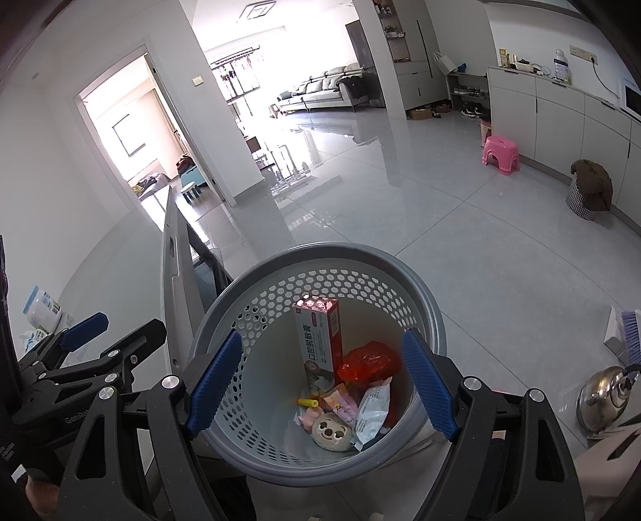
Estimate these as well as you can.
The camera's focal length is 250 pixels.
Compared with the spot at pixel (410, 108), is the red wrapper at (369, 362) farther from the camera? No
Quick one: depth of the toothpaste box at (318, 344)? 329 millimetres
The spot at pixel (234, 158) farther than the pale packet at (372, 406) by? 1801 millimetres
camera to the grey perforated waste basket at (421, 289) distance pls 214 millimetres
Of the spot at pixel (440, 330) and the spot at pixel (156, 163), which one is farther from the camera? The spot at pixel (156, 163)
